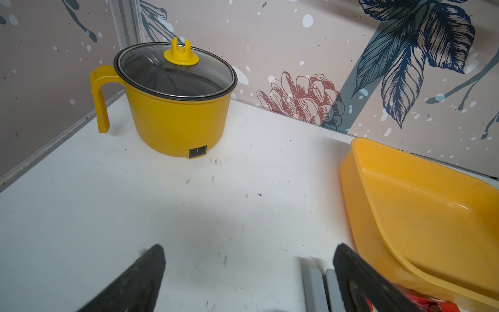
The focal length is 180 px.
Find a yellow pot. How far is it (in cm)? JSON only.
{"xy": [177, 91], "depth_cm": 22.4}
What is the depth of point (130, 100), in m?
0.25
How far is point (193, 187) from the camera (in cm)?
27.7
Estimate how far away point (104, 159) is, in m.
0.27
